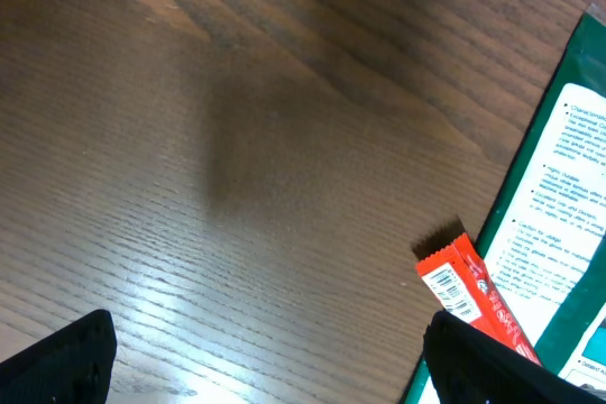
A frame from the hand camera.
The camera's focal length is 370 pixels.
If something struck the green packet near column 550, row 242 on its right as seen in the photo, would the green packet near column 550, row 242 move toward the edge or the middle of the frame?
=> the middle
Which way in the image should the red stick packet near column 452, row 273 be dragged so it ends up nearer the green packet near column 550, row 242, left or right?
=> right
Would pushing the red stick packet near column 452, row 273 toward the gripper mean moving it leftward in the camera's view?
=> yes
